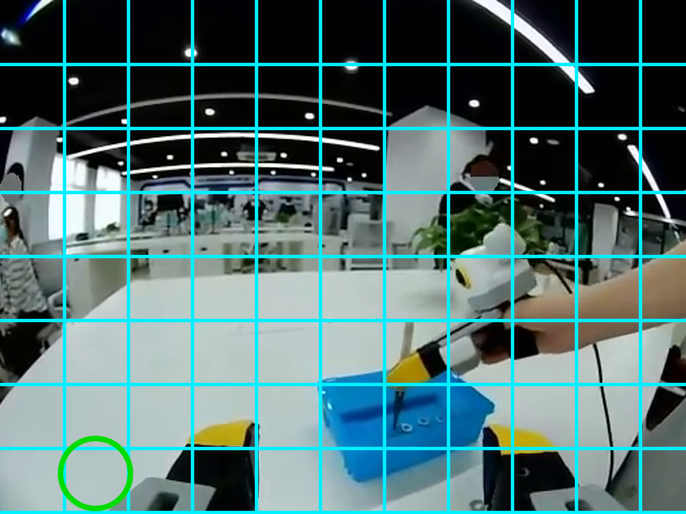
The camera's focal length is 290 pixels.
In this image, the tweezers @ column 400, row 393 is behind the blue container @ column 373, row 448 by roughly 0.07 meters.
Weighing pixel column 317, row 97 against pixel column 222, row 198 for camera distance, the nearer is pixel column 317, row 97.
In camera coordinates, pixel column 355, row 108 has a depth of 3.72 meters.
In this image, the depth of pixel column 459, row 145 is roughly 3.26 meters.
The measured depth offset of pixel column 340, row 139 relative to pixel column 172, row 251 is 2.54 meters.
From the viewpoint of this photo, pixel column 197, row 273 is 2.45 meters away.
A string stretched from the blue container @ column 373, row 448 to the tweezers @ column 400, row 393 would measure 0.08 meters.
